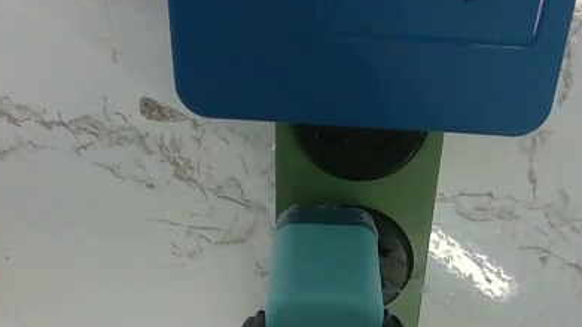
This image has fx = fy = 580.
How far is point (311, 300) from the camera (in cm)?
12.5
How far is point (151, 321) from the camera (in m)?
0.23
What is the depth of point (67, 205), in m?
0.20
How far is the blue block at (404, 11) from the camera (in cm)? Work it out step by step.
True size ≈ 5.8 cm
Opposite edges: (168, 11), (572, 11)
Apparent size = 572 - 168 = 404 px
Depth = focal length * true size / apparent size = 580 * 5.8 / 404 = 8.3 cm
